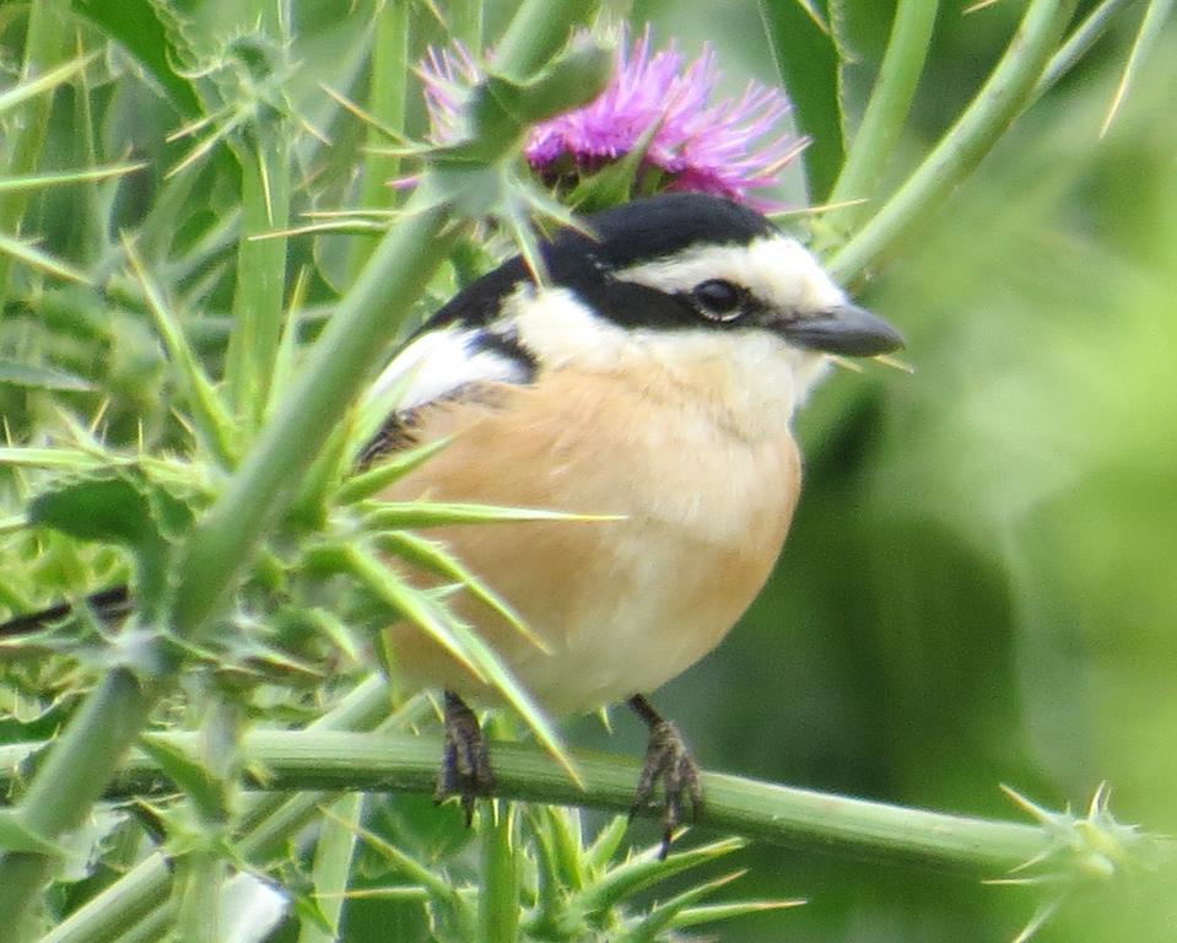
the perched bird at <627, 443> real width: 4.8 cm.
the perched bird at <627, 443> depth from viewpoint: 32.8 cm.
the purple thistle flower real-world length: 4.3 cm.
